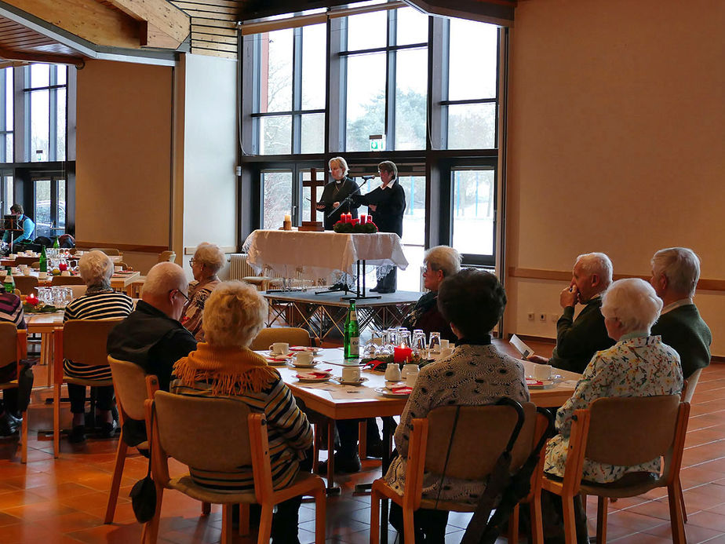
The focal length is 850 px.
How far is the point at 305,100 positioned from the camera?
43.8 feet

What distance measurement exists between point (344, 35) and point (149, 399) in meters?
10.2

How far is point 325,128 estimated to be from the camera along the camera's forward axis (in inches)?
508

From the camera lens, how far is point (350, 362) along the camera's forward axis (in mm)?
4230

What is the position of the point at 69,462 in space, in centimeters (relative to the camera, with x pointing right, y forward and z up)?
(-172, 500, -112)

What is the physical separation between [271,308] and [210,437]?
7766mm

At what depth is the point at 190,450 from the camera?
3020 millimetres

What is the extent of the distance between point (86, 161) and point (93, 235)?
133 centimetres

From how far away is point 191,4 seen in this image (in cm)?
1312

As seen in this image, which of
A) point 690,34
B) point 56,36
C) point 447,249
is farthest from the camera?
point 56,36

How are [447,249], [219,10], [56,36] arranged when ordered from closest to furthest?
[447,249] → [56,36] → [219,10]

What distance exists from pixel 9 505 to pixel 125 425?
31.7 inches

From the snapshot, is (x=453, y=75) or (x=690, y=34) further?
(x=453, y=75)

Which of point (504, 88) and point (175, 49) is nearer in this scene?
point (504, 88)

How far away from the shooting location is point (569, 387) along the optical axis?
3.69 meters

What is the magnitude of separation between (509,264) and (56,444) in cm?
674

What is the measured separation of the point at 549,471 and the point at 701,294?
655 cm

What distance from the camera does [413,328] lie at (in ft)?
16.3

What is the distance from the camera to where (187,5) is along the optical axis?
13.1 m

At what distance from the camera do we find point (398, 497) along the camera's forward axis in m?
3.01

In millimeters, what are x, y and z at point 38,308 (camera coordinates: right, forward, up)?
(-2262, 5938, -252)

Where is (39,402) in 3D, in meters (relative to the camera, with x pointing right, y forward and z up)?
(-2.48, 6.52, -1.00)

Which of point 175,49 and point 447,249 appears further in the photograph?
point 175,49
